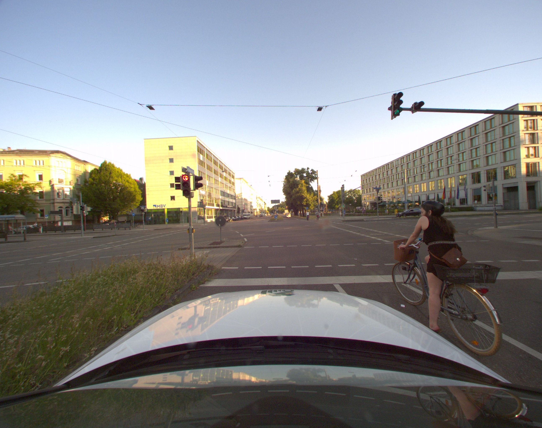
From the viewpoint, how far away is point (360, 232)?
15.0 meters

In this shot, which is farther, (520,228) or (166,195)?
(166,195)

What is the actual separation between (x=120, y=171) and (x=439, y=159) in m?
94.1

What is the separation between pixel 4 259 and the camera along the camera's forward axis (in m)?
10.5

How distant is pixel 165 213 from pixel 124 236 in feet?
104

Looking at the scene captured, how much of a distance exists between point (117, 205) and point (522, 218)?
216ft

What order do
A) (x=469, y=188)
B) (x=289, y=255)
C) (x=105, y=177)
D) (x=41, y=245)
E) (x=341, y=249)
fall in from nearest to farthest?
(x=289, y=255) → (x=341, y=249) → (x=41, y=245) → (x=105, y=177) → (x=469, y=188)

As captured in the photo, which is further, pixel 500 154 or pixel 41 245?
pixel 500 154

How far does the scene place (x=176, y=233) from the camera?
66.8 ft

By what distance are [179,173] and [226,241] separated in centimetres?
4919

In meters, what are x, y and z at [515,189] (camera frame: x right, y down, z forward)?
(56.28, -5.34, 47.47)

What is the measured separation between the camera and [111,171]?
4738 centimetres

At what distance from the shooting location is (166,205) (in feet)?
176

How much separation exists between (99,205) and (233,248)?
50094 millimetres

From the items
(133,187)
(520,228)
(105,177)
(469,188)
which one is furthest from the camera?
(469,188)

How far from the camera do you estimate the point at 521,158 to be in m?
43.8

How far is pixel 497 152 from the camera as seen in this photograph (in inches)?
1907

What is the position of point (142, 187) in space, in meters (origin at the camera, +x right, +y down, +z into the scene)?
(-50.64, -9.36, 77.36)

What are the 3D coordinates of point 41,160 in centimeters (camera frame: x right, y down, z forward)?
(-5029, -1113, 4381)

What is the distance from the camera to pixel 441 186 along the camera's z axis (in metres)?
65.2

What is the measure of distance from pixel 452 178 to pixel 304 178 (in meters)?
44.5

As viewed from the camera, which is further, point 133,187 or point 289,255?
point 133,187

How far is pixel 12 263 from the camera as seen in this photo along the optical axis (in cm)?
926
